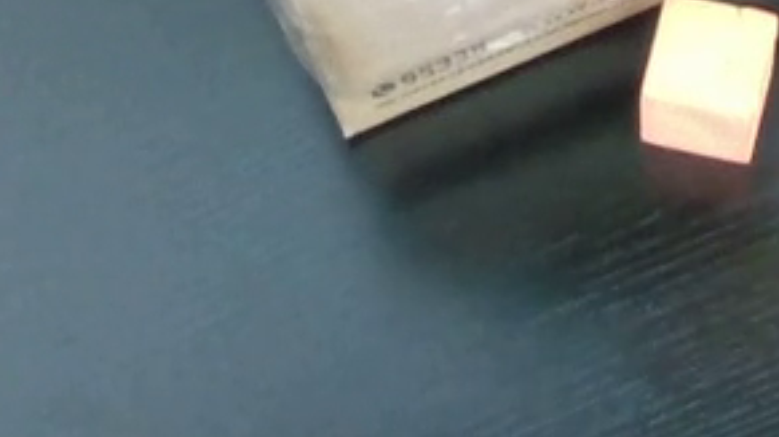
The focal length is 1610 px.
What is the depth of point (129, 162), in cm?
54.9
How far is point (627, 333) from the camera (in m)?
0.504
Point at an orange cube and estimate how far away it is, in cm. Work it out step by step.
Location: (713, 49)
Opposite edges: (691, 154), (725, 2)
Apparent span = √((725 − 691)² + (154 − 2)²) = 156 px
Actual span ≈ 5.0 cm
Distance = focal length × actual span ÷ apparent span = 1610 × 5.0 ÷ 156 = 51.6 cm
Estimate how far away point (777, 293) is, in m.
0.503
